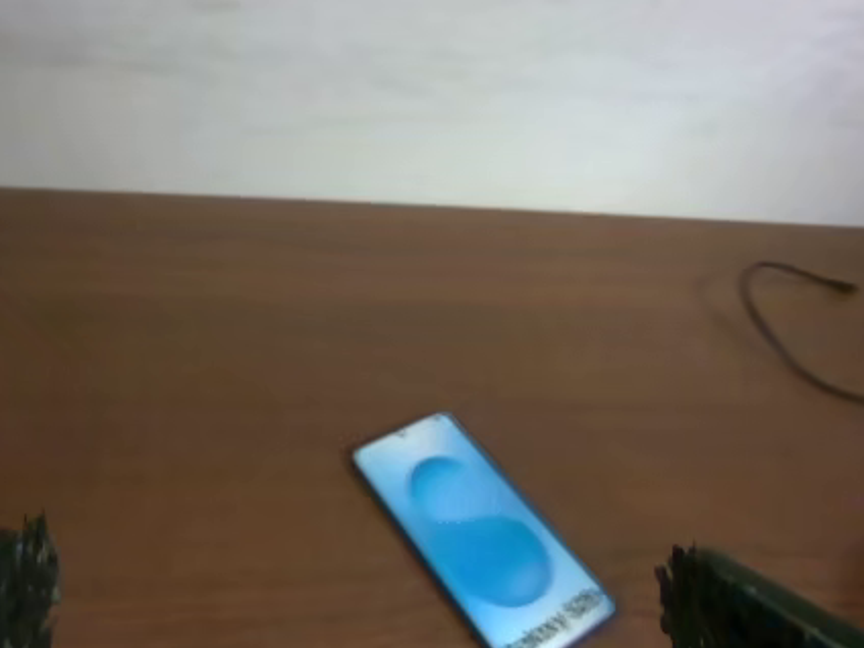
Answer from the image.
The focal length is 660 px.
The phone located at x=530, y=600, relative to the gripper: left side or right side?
Right for the phone located at x=530, y=600.
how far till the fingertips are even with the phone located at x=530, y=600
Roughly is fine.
Close to 18 centimetres.
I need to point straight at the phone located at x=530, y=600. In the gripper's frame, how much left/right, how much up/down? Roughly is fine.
It's 8 centimetres right and 20 centimetres down in the gripper's frame.
